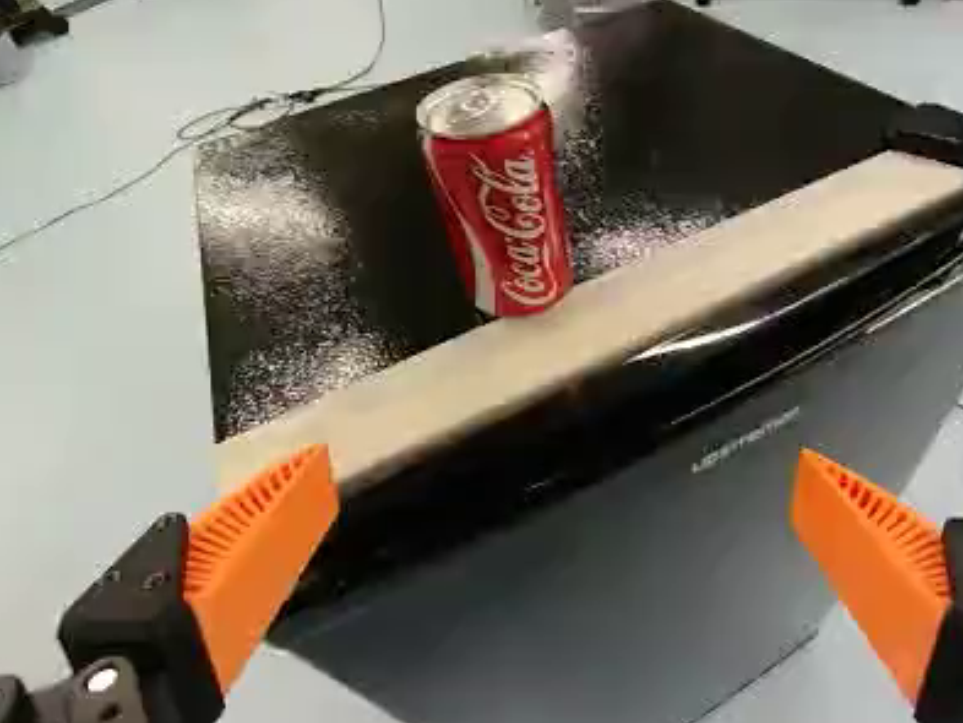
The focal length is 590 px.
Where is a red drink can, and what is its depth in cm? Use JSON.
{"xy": [513, 226], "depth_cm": 26.5}
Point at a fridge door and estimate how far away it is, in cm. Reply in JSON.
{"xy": [618, 577], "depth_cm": 34.9}
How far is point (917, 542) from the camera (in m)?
0.133
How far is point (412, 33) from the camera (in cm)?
290.8
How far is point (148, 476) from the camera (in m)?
1.216
